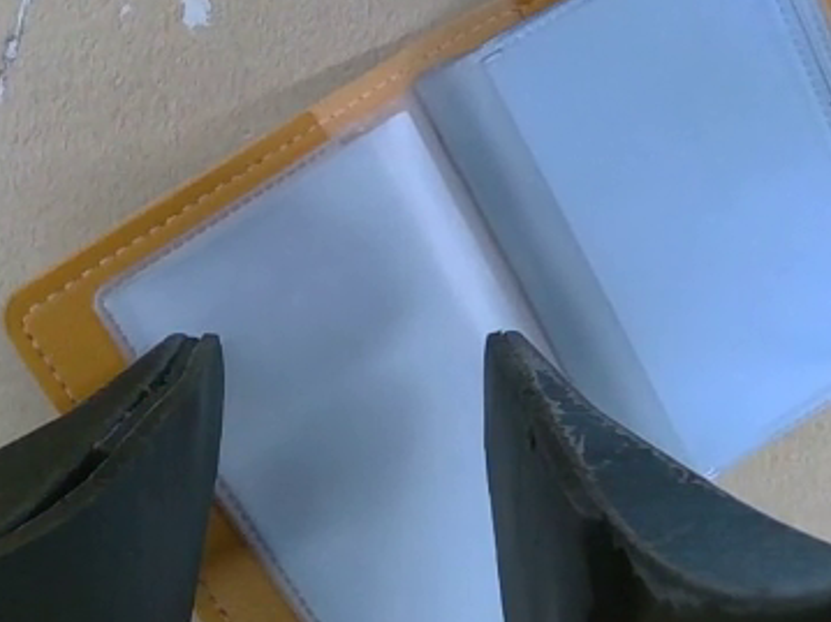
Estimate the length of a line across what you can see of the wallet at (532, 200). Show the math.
Real size ≈ 9.7 cm
Edges: (421, 37), (717, 470)
Size in the image = √((717 - 421)² + (470 - 37)²) = 525 px
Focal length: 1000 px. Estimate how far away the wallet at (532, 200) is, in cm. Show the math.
Depth = focal length · real size / size in the image = 1000 · 9.7 / 525 = 18.5 cm
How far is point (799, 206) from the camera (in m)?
0.179
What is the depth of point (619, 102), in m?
0.171
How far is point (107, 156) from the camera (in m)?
0.161
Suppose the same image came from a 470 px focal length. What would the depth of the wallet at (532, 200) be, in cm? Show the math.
Depth = focal length · real size / size in the image = 470 · 9.7 / 525 = 8.7 cm
